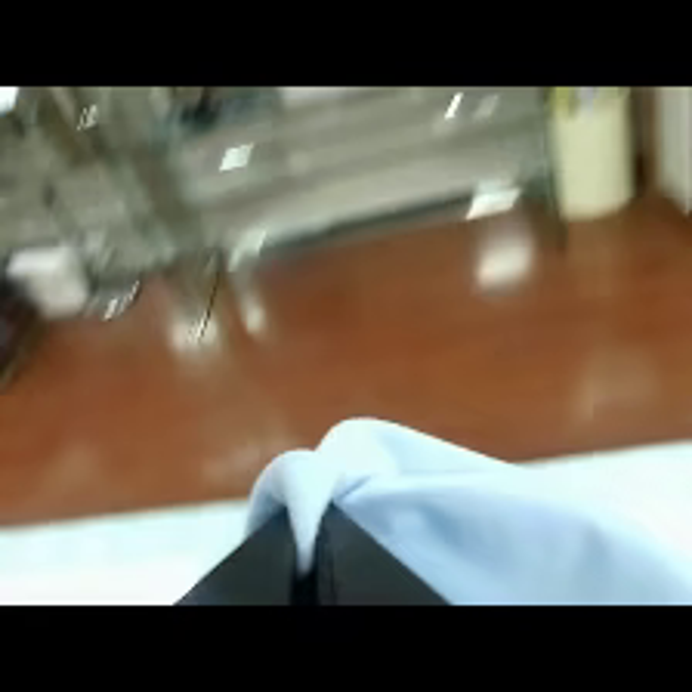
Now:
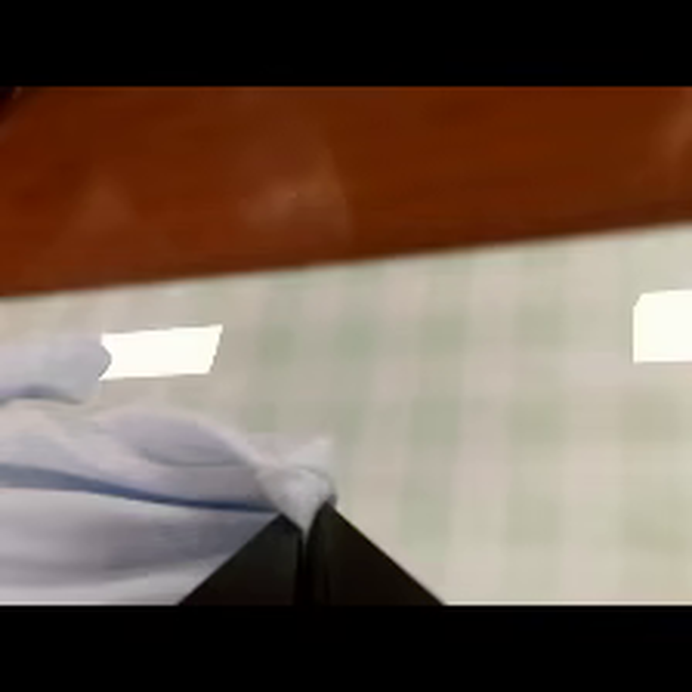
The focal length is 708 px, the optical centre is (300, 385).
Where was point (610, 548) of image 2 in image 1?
out of view
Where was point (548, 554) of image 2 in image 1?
out of view
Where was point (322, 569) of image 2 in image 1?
on the gripper
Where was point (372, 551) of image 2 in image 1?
on the gripper
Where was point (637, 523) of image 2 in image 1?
out of view
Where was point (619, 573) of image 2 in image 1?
out of view
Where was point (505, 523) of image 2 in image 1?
out of view
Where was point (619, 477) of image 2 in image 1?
out of view
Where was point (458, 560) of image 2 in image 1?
out of view
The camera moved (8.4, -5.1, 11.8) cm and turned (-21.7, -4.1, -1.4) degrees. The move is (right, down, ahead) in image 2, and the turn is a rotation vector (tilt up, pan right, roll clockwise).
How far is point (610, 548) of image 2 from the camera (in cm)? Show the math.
Match in image 1: out of view, so can't triangulate
Estimated depth ≈ 46.4 cm
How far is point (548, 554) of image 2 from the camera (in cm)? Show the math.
Match in image 1: out of view, so can't triangulate
Estimated depth ≈ 47.4 cm
